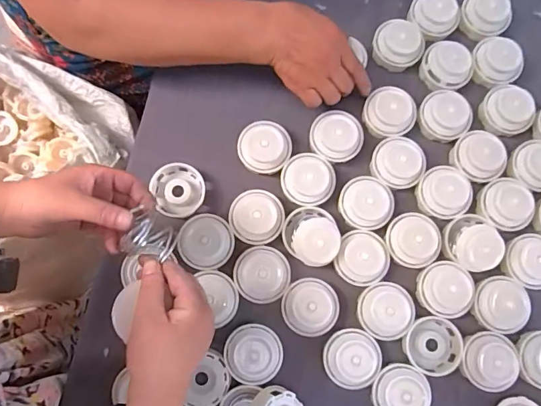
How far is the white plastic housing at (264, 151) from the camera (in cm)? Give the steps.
Endpoints: (236, 147), (292, 147)
Physical span: about 6.7 cm
Apparent span = 292 - 236 = 56 px
Focal length: about 440 px
Distance = focal length * physical span / apparent span = 440 * 6.7 / 56 = 52.6 cm
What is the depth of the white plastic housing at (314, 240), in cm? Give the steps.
Endpoints: (312, 207), (312, 266)
Physical span: about 6.9 cm
Apparent span = 266 - 207 = 59 px
Distance = focal length * physical span / apparent span = 440 * 6.9 / 59 = 51.5 cm
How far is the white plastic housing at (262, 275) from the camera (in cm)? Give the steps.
Endpoints: (232, 273), (291, 273)
Physical span: about 6.5 cm
Apparent span = 291 - 232 = 59 px
Distance = focal length * physical span / apparent span = 440 * 6.5 / 59 = 48.5 cm
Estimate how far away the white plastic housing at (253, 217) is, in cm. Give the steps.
Endpoints: (228, 217), (285, 217)
Physical span: about 6.6 cm
Apparent span = 285 - 228 = 57 px
Distance = focal length * physical span / apparent span = 440 * 6.6 / 57 = 50.9 cm
